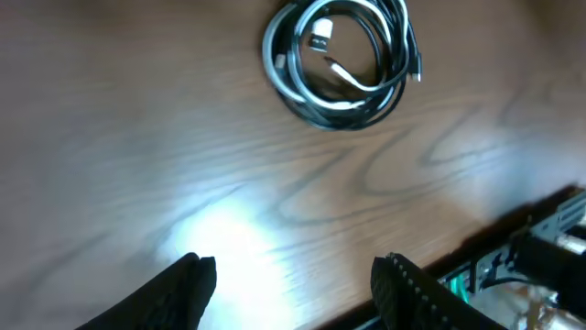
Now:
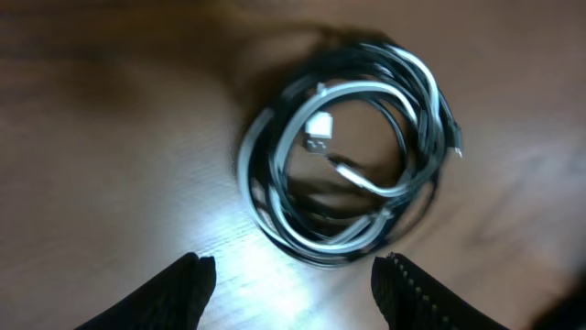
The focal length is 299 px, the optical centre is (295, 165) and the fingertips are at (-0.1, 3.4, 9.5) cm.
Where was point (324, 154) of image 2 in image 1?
[324, 55]
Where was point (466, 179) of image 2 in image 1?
[421, 105]
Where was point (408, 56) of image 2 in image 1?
out of view
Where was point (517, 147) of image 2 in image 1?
[465, 90]
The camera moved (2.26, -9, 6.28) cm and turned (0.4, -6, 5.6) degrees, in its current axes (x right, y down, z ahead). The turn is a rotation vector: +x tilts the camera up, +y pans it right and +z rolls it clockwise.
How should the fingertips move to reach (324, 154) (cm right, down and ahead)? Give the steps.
In image 1: (324, 55)
Lens distortion: small
Corrected for the turn = (324, 55) rotated by (-0.4, 6, -5.6) degrees = (345, 52)
Disparity in y = 52 - 154 = -102 px
Pixels from centre = 52 - 165 = -113 px
Depth = (focal length * move down - pixels from centre * move ahead) / disparity = (299 * (-9) - (-113) * 6.28) / (-102) = (-2691 - (-709.64)) / (-102) = -1981.36 / (-102) = 19.4 cm
Right of the camera = (x - centre x) * depth / focal length = (324 - 295) * 19.4 / 299 = 1.9 cm
Down from the camera = (y - centre y) * depth / focal length = (154 - 165) * 19.4 / 299 = -0.7 cm
From the fingertips = (right, down, depth) - fingertips = (1.9, -0.7, 19.4) - (-0.1, 3.4, 9.5) = (2.0, -4.1, 9.9) cm
Would the fingertips close on that exact spot? no
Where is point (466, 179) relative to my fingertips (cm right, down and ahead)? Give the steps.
In image 1: (421, 105)
Lens distortion: small
Corrected for the turn = (421, 105) rotated by (-0.4, 6, -5.6) degrees = (453, 90)
Disparity in y = 90 - 179 = -89 px
Pixels from centre = 90 - 165 = -75 px
Depth = (focal length * move down - pixels from centre * move ahead) / disparity = (299 * (-9) - (-75) * 6.28) / (-89) = (-2691 - (-471)) / (-89) = -2220 / (-89) = 24.9 cm
Right of the camera ~ 14.4 cm
Down from the camera ~ 1.2 cm
From the fingertips = (right, down, depth) - fingertips = (14.4, 1.2, 24.9) - (-0.1, 3.4, 9.5) = (14.5, -2.2, 15.4) cm
Would the fingertips close on that exact spot? no
